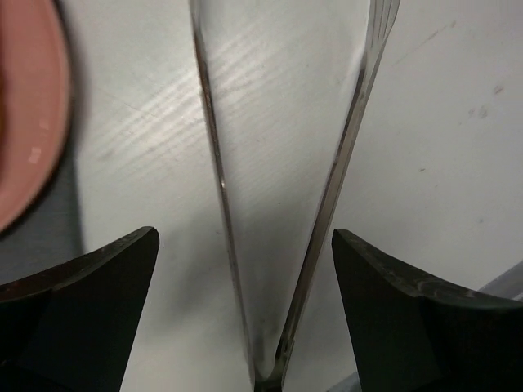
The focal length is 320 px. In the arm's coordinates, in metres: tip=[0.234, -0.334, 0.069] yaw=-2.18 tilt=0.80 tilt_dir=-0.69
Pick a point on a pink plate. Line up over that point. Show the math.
Pink plate: pixel (35, 75)
Where the gripper would land: (240, 220)
Error right in the image ≈ -0.109 m
Error up in the image ≈ 0.080 m
Image right, in the arm's axes = (cos(yaw), sin(yaw)) = (cos(-2.18), sin(-2.18)) = (-0.572, -0.820)
Image up, in the arm's axes = (-sin(yaw), cos(yaw)) = (0.820, -0.572)
Move = error right * image right + error up * image up = -0.109 * (-0.572, -0.820) + 0.080 * (0.820, -0.572) = (0.128, 0.044) m
New position = tip + move = (0.234, -0.334) + (0.128, 0.044) = (0.362, -0.290) m
Length of the move = sqrt(0.128^2 + 0.044^2) = 0.135 m
Lined up already (within 0.02 m)? 0.135 >= 0.02, so no
